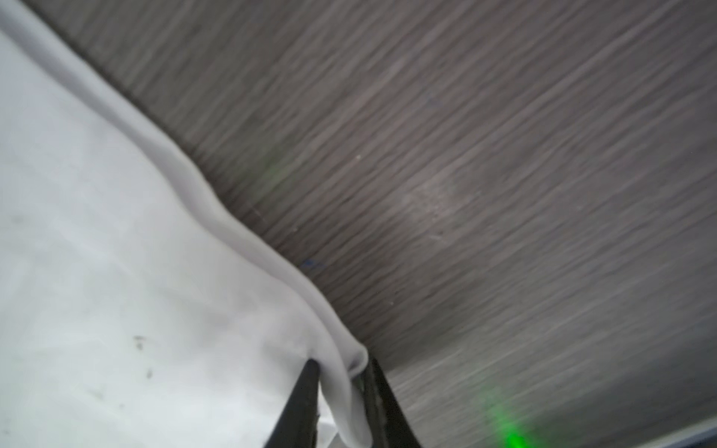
- Range to the spot at <463, 235> (metres)?
- 0.073 m
- What's the camera depth reading for the spot at <152, 429> (metres)?
- 0.099 m
- If I'm looking through this camera, how far away is the spot at <187, 101> (metres)?
- 0.059 m
